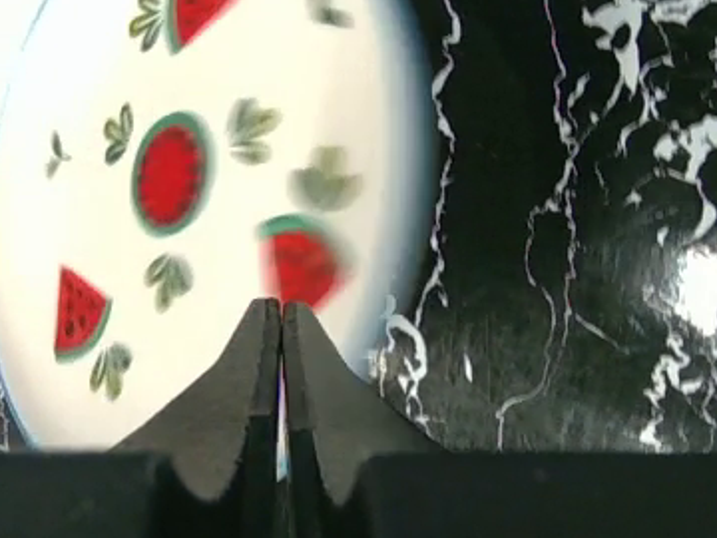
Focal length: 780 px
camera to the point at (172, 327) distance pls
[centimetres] ~24.5 cm
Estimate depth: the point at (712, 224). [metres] ~0.276 m
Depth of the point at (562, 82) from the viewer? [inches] ~11.2 in
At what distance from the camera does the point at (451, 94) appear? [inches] ~11.7 in
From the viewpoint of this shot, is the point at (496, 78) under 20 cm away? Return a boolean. false
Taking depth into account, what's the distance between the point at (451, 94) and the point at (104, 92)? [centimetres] ~12.9 cm
